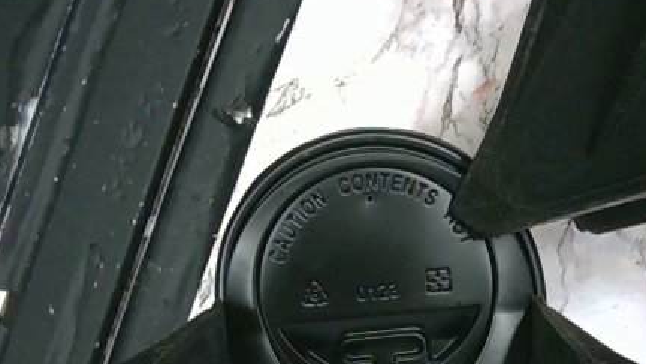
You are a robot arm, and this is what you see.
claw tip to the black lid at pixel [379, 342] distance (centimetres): 0.9
